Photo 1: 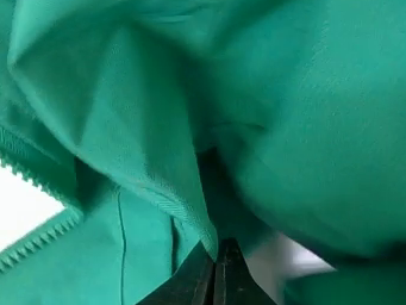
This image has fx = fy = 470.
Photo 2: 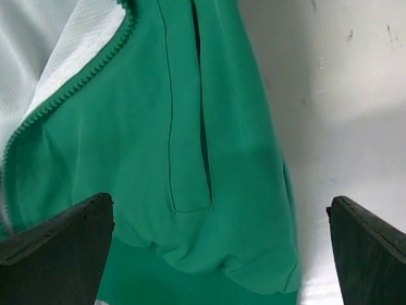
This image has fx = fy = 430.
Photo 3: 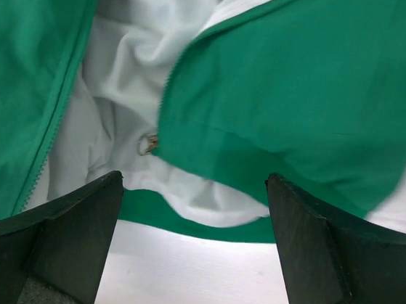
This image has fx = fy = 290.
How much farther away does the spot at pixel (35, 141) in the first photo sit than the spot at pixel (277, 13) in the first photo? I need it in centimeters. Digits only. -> 2
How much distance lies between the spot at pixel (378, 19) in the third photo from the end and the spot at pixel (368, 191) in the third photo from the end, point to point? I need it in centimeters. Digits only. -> 5
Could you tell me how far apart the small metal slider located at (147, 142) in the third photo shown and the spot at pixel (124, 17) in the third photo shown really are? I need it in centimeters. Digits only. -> 12
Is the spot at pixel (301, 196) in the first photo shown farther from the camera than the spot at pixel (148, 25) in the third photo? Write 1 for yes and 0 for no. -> 0
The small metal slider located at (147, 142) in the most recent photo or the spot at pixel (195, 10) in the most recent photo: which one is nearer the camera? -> spot at pixel (195, 10) in the most recent photo
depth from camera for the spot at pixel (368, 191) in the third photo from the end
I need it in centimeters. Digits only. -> 13
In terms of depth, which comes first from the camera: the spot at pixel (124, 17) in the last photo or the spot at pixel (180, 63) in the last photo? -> spot at pixel (180, 63) in the last photo
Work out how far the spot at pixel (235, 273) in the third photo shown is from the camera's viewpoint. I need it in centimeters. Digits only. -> 28
